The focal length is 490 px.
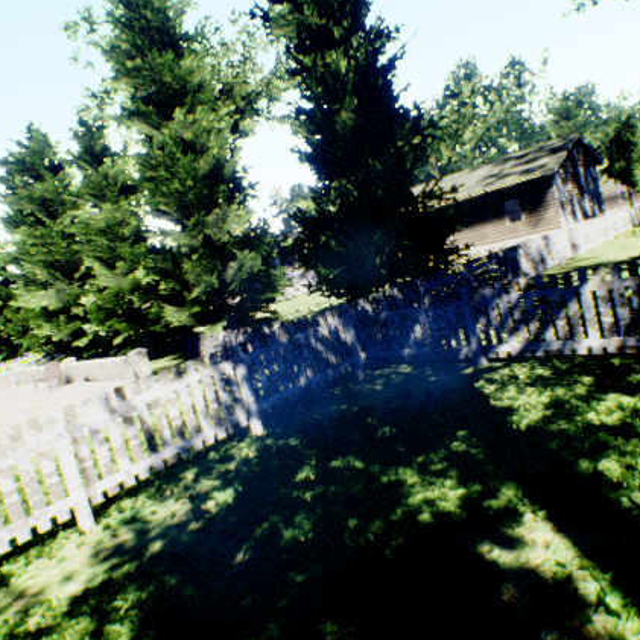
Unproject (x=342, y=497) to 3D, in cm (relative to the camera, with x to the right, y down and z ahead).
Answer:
(23, 176, 484)

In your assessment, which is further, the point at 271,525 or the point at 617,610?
the point at 271,525

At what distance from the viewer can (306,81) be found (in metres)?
13.5

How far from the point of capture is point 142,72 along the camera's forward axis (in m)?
16.0

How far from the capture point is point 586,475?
4.15 metres

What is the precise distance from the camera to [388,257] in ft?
43.1

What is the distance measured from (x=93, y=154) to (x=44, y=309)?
8.43 metres

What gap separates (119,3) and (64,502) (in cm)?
1806

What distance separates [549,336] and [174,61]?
16232 mm

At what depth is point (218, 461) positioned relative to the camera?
6746mm

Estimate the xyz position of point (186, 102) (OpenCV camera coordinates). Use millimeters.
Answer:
(-4634, -7547, 16775)

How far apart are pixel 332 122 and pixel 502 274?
6840 millimetres

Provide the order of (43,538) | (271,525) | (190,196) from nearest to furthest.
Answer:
(271,525) < (43,538) < (190,196)

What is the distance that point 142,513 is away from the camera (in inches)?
228

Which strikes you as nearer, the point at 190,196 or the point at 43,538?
the point at 43,538

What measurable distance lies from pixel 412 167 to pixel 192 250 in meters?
8.31

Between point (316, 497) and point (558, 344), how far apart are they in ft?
14.8

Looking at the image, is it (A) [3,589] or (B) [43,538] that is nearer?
(A) [3,589]

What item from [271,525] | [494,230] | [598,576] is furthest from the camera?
[494,230]

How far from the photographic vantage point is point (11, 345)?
106 ft

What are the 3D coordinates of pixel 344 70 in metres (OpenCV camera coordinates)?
(0.62, -6.35, 12.29)

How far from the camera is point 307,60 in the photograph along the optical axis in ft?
39.2

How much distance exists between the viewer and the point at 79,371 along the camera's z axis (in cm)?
2004
